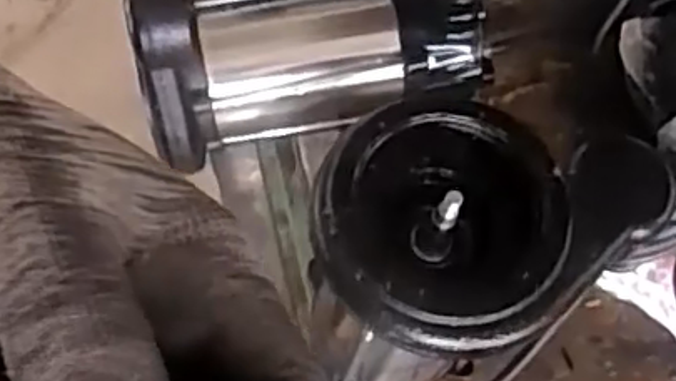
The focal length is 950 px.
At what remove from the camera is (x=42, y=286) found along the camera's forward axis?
18.2cm

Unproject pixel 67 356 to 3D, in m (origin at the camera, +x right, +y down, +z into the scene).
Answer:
(-0.050, 0.031, 0.177)

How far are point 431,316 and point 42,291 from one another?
241 mm

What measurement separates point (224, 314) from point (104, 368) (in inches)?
1.68

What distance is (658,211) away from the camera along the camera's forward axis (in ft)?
1.430

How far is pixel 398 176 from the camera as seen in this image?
1.475ft

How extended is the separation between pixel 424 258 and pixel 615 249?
9.1cm

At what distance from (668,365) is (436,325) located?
0.995 ft

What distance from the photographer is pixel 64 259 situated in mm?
186

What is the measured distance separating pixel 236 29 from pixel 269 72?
1.43 inches

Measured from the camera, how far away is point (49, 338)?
0.583ft

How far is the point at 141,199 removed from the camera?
0.720 feet

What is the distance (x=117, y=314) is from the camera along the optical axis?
0.185 meters

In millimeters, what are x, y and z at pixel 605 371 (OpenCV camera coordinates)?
(181, 123, 632)

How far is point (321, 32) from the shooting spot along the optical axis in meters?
0.652

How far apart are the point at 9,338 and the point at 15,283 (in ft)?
0.035

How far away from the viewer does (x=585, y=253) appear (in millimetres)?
421

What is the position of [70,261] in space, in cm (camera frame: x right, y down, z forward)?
(-5.2, 1.4, 18.7)
